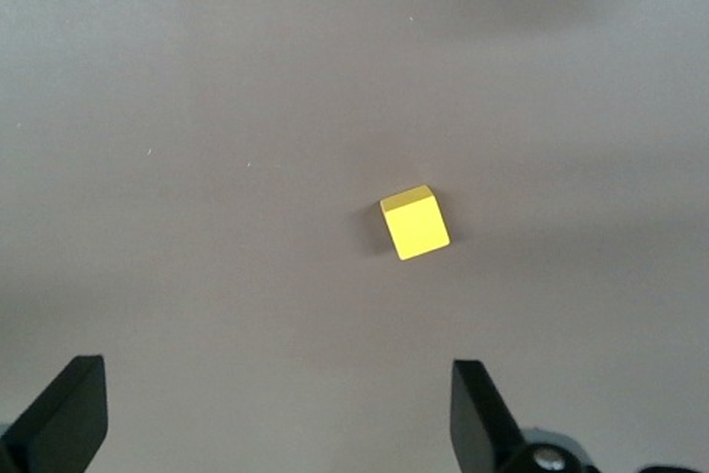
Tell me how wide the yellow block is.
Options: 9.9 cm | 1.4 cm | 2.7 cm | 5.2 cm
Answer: 5.2 cm
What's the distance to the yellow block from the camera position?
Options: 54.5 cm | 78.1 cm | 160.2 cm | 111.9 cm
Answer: 54.5 cm
